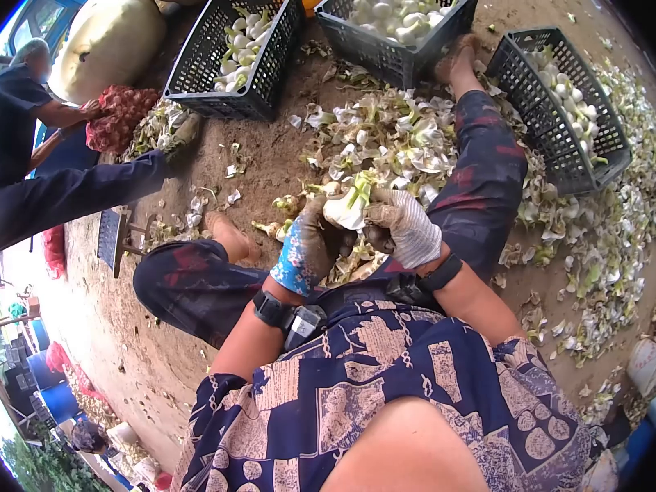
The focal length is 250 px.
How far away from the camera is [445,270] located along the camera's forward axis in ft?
0.978

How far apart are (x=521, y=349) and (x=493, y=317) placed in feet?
0.201

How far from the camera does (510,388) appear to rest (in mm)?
164

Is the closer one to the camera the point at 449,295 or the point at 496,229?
the point at 449,295

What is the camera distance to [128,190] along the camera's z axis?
1.954 ft

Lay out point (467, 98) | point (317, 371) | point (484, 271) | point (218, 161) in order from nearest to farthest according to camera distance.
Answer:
point (317, 371) < point (484, 271) < point (467, 98) < point (218, 161)

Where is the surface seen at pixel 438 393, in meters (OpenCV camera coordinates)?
(0.094, 0.123, 0.170)

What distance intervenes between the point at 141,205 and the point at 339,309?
1.015 meters

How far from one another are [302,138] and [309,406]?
678 mm

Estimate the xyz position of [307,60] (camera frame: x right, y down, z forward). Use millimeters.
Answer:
(-60, -597, 650)

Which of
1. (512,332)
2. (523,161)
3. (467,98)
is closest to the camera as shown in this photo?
(512,332)

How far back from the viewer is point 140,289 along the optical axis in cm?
30.8

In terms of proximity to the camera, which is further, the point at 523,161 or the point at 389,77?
the point at 389,77

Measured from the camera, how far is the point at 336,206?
0.312m

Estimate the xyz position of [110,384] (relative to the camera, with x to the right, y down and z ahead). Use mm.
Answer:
(-1693, 1088, 1181)

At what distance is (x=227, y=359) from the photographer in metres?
0.298

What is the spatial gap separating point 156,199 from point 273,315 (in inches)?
34.44

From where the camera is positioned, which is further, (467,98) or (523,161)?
(467,98)

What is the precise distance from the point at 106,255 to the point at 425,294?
1123mm

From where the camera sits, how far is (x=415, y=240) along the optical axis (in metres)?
0.282

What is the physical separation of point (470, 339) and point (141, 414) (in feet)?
6.783

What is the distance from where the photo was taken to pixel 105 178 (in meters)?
0.499

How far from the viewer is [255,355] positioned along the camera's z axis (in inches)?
11.92
